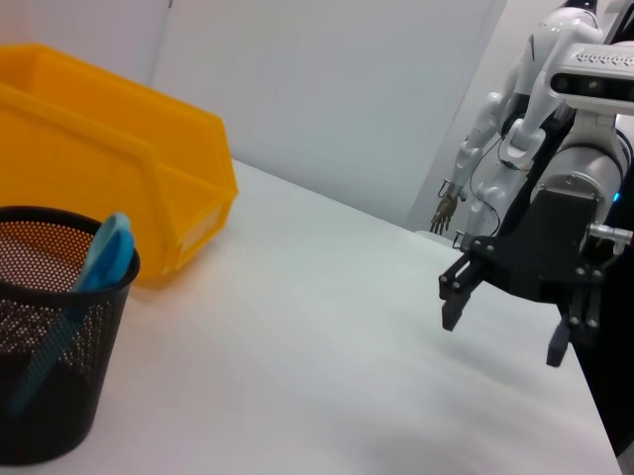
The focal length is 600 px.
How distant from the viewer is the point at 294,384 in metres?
0.43

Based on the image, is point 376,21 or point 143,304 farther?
point 376,21

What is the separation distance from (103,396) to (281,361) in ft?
0.44

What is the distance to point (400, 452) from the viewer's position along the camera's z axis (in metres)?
0.40

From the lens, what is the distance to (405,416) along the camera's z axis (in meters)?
0.44

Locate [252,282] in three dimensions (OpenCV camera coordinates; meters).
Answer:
(-0.052, 0.038, 0.534)

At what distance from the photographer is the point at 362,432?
0.40 meters

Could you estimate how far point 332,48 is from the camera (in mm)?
771

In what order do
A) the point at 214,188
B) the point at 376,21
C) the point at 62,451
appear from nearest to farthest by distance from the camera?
the point at 62,451 → the point at 214,188 → the point at 376,21

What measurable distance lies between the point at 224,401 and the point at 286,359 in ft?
0.24

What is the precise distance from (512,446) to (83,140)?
14.87 inches

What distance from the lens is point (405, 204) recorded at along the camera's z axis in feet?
2.75

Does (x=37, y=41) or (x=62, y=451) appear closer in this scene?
(x=62, y=451)

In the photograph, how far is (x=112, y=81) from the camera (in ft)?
1.73

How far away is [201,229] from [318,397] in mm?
166

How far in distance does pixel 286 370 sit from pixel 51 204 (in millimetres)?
211

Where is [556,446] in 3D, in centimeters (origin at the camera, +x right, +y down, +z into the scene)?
(18.9, 16.0, 47.0)

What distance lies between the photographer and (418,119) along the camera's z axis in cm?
79.2

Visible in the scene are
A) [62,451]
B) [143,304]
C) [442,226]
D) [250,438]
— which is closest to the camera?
[62,451]

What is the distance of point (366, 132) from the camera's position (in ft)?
2.64

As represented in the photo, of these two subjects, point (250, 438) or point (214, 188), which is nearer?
point (250, 438)

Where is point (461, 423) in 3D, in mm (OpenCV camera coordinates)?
(113, 138, 455)

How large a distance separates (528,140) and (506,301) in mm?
1152
